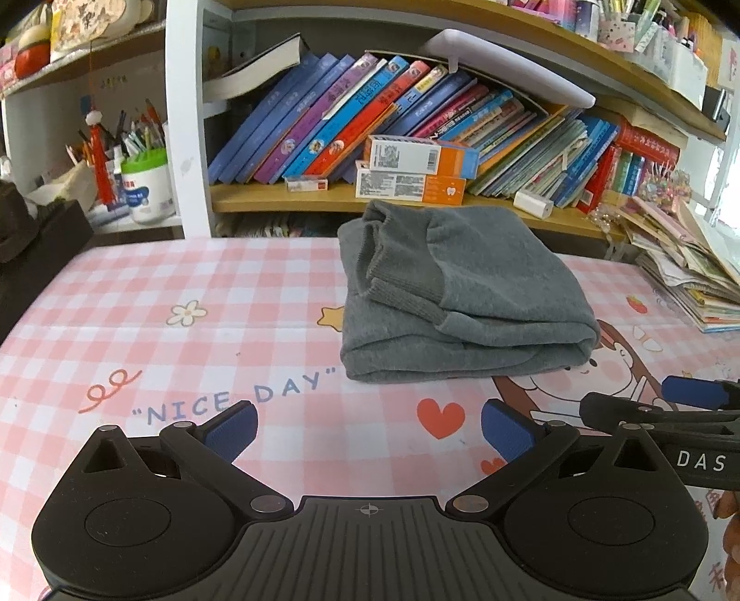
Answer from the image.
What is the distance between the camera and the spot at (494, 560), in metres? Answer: About 0.043m.
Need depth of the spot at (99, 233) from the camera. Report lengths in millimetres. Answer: The spot at (99, 233) sits about 421mm away.
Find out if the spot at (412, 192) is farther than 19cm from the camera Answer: yes
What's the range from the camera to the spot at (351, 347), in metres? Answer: Approximately 0.232m.
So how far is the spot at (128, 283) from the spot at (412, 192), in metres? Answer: Somewhere around 0.367m.
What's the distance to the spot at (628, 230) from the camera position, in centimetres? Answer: The depth is 45.4cm.
